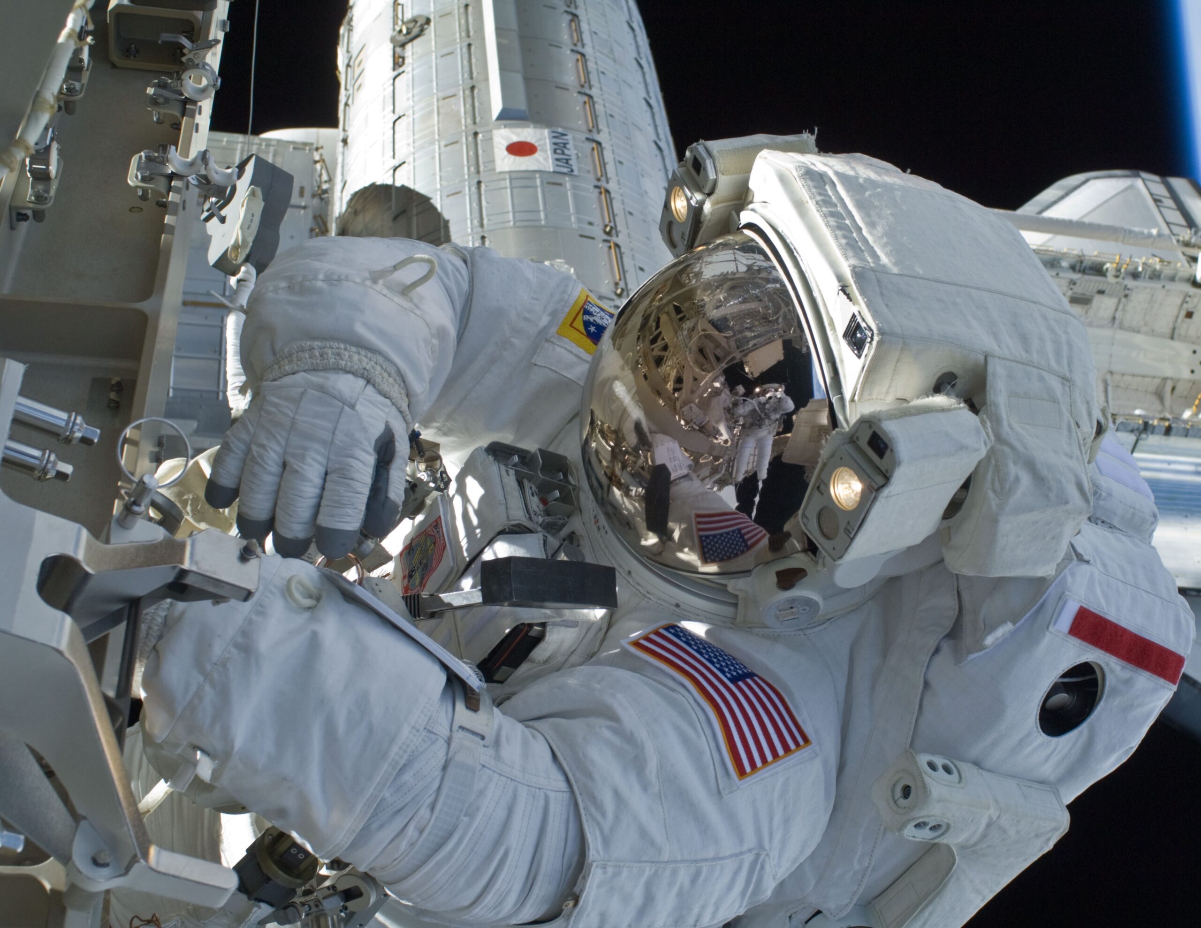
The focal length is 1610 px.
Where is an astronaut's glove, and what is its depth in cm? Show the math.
Position in the image: (315, 463)
Opposite edges: (207, 499), (408, 430)
Apparent size = √((408 - 207)² + (499 - 430)²) = 213 px
True size ≈ 18.0 cm
Depth = focal length · true size / apparent size = 1610 · 18.0 / 213 = 136.1 cm
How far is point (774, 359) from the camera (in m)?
1.403
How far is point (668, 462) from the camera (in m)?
1.443
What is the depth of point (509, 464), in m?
1.604
